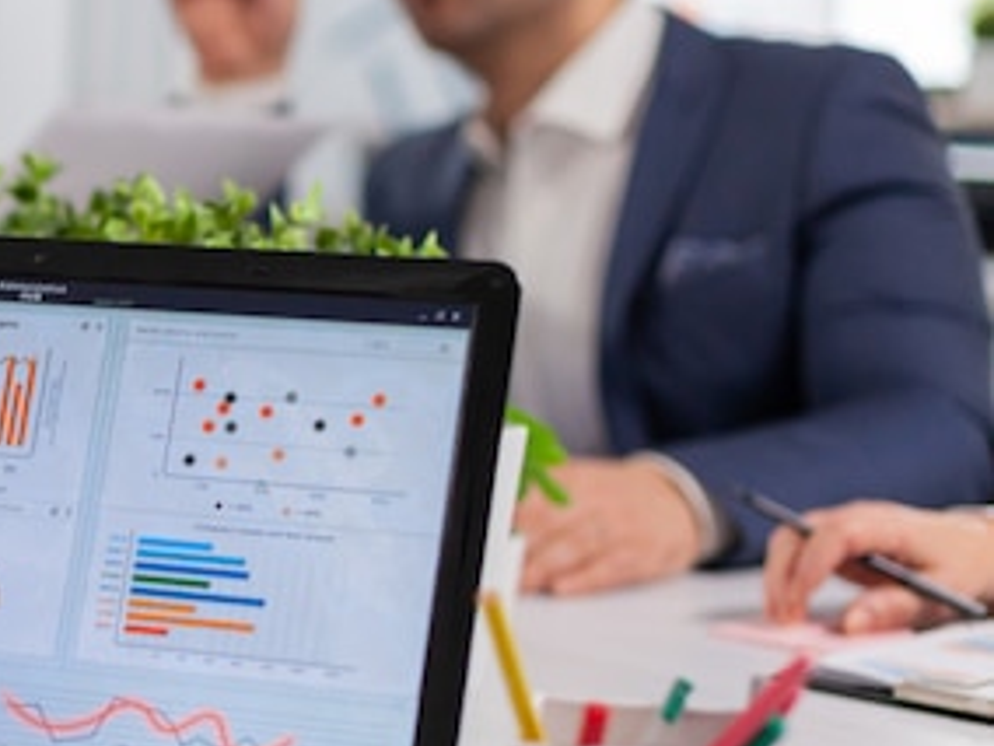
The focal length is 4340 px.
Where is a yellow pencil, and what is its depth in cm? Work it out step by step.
Position in the image: (512, 667)
Endpoints: (488, 590), (537, 744)
Apparent span = √((537 − 488)² + (744 − 590)²) = 162 px
Real span ≈ 6.1 cm
Depth = focal length × real span / apparent span = 4340 × 6.1 / 162 = 163.4 cm
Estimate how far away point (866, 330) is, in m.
2.856
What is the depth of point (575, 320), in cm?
311.5
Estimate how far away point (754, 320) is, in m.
2.945
